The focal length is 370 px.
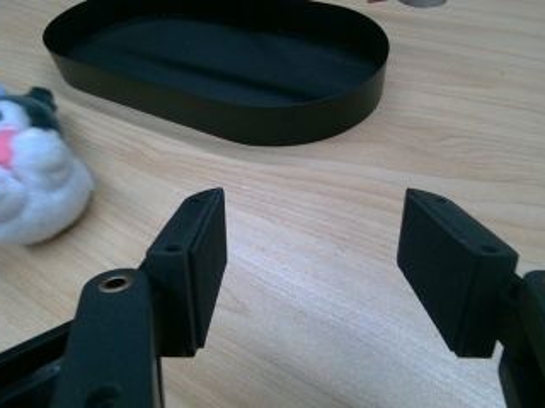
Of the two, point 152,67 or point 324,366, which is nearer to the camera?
point 324,366

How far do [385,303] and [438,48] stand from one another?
0.806 feet

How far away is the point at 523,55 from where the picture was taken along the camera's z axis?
0.29 m

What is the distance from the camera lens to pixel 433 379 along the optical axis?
0.14 meters

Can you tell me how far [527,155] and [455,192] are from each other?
58mm

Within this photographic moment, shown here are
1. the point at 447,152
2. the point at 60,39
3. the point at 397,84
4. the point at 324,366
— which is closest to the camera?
the point at 324,366

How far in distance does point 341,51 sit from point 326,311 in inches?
9.10

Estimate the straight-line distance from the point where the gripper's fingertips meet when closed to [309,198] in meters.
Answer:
0.09

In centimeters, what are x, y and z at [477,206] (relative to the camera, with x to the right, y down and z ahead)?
(10.8, 0.1, 19.1)

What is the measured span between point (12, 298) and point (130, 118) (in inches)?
5.68

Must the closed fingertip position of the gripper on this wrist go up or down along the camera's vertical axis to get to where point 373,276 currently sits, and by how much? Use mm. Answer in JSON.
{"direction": "down", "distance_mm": 27}

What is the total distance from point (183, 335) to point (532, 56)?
34.3 cm

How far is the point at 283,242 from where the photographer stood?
18.7 cm

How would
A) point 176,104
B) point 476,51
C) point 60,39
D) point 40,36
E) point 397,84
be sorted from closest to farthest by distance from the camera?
1. point 176,104
2. point 397,84
3. point 476,51
4. point 60,39
5. point 40,36

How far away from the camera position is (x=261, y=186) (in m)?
0.21

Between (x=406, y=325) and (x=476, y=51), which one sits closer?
(x=406, y=325)

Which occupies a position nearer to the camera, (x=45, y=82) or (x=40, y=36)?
(x=45, y=82)

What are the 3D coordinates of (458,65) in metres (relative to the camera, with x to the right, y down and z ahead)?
(0.147, -0.110, 0.287)

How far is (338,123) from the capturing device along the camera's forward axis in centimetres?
23.1

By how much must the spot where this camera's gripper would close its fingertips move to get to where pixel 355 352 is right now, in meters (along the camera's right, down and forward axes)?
(0.021, 0.054, 0.036)

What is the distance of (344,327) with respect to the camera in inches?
6.11

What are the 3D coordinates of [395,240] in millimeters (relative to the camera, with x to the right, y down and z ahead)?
(61, 18, 182)

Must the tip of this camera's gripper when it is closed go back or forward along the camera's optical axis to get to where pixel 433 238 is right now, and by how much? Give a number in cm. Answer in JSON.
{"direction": "back", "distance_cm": 2.6}

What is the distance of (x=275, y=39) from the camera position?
1.085 feet

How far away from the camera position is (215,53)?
32.3cm

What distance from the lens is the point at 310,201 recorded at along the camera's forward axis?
203 millimetres

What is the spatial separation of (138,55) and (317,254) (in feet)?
0.86
